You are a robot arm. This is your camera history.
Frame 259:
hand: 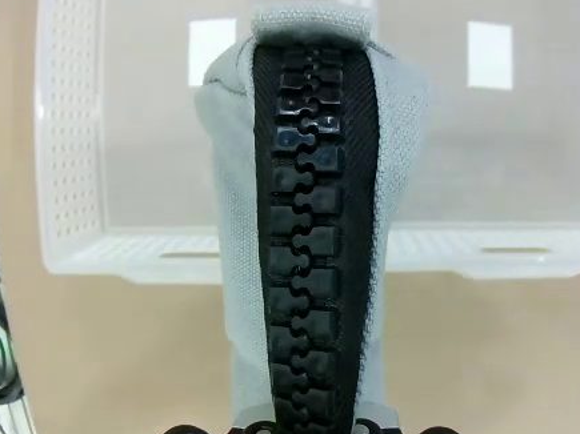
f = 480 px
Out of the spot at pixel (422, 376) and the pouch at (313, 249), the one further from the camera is the spot at pixel (422, 376).
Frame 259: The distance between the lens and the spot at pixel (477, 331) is 0.364 m.
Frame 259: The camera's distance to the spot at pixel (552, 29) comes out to 0.322 m.
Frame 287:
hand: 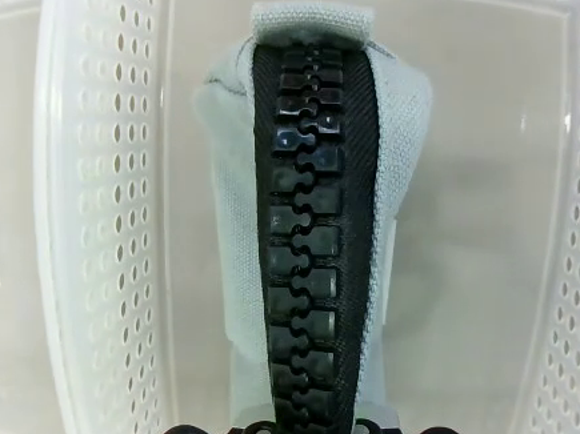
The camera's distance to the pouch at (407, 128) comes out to 0.109 m.
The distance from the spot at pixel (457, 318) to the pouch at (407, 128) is 0.136 m.
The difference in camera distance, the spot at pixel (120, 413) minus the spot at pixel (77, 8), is 0.044 m.
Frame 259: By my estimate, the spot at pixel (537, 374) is 0.365 m from the camera.
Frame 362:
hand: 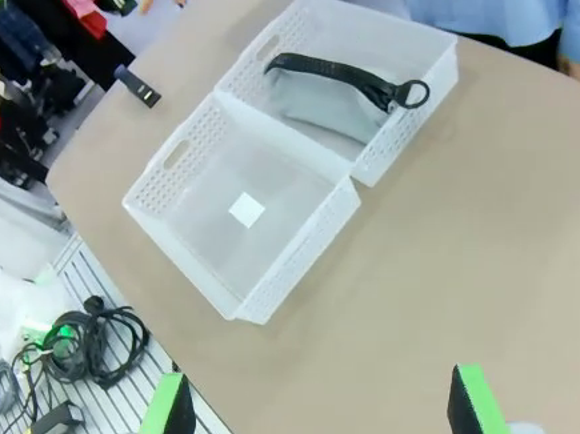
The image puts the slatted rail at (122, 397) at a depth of 0.798 m.
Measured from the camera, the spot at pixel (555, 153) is 0.494 m away.
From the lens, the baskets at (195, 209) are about 0.705 m away.
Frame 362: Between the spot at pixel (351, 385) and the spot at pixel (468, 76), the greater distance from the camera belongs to the spot at pixel (468, 76).
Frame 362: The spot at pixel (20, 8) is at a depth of 1.595 m.
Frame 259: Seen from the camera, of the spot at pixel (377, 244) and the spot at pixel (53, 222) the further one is the spot at pixel (53, 222).
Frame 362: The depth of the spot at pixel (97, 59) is 1.915 m.
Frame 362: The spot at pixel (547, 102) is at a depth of 0.524 m.
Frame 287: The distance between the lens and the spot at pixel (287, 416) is 0.094 m.
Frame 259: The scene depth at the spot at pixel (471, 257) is 0.284 m.
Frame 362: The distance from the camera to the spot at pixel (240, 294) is 0.604 m.
